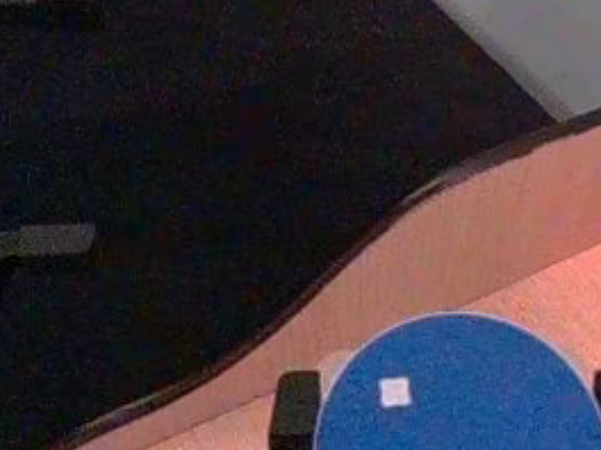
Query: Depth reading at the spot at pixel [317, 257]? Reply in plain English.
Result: Maybe 37.9 cm.
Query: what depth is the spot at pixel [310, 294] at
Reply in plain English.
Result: It's 22.0 cm away.
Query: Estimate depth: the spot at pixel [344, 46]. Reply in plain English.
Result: It's about 47.5 cm away.
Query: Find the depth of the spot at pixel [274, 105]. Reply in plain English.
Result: About 44.3 cm.
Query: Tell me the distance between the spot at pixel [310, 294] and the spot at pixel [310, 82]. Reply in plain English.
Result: Around 25.1 cm, point to point.
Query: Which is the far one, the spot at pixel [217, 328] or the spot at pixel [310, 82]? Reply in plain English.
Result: The spot at pixel [310, 82] sits farther back.
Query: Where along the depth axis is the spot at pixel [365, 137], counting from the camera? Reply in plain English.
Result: It's roughly 42.6 cm from the lens.
